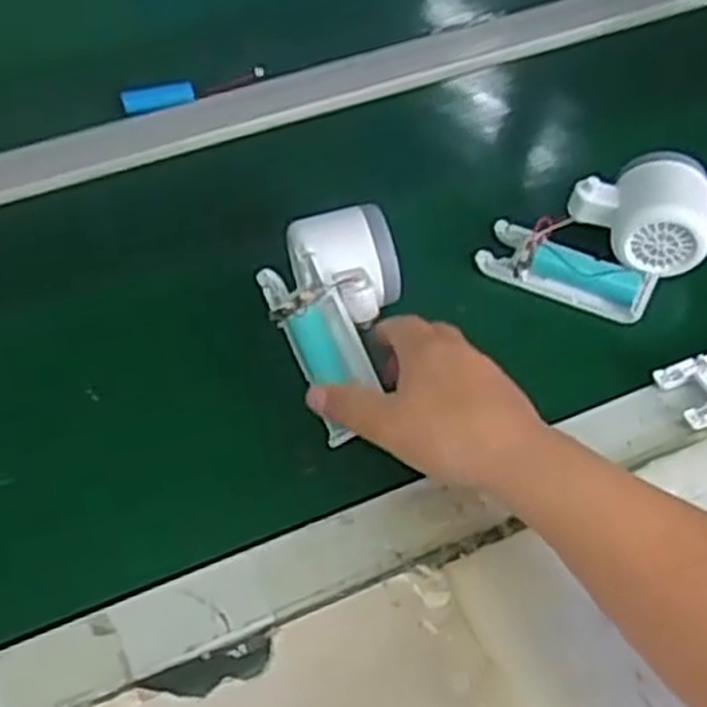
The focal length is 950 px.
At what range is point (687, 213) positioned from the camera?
1.776 feet

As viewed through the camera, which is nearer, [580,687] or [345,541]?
[580,687]

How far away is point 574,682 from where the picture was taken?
41.1 centimetres

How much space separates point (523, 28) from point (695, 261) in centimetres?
26.7

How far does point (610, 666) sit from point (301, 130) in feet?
1.407

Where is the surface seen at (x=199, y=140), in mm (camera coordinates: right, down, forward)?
(-106, -148, 681)

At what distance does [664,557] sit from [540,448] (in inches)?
2.87

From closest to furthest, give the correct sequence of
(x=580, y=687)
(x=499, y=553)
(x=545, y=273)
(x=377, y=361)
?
(x=580, y=687) → (x=499, y=553) → (x=377, y=361) → (x=545, y=273)

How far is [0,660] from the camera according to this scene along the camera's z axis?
448mm

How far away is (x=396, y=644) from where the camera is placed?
1.435ft

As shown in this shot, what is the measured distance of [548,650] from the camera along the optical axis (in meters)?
0.422

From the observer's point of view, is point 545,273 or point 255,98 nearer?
point 545,273

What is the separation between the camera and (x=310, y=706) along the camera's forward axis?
42.5 centimetres

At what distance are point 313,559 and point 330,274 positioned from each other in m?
0.154

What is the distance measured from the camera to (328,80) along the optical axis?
683 millimetres

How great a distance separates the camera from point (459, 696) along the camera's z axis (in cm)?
41.8

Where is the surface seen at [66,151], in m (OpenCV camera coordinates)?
(-0.196, -0.138, 0.677)

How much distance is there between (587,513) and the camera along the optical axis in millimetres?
374

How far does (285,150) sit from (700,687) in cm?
47.4

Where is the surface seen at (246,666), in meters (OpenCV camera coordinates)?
(-0.049, 0.145, 0.437)

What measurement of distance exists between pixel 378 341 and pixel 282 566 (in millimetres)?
128

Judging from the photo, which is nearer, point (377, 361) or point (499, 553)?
point (499, 553)

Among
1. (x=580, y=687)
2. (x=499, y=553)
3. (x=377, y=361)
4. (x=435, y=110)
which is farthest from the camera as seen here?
(x=435, y=110)
